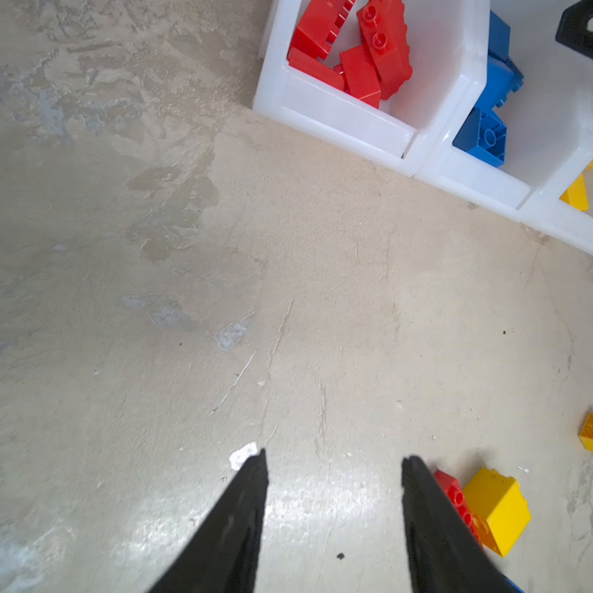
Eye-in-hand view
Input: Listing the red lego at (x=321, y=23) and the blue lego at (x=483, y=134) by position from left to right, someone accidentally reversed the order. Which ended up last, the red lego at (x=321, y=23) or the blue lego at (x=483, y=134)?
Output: the red lego
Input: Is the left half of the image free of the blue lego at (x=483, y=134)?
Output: yes
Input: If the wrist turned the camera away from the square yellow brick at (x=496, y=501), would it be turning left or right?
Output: left
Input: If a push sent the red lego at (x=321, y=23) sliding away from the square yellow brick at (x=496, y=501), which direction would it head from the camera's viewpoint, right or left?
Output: left
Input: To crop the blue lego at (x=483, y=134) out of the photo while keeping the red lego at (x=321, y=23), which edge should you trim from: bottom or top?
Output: bottom
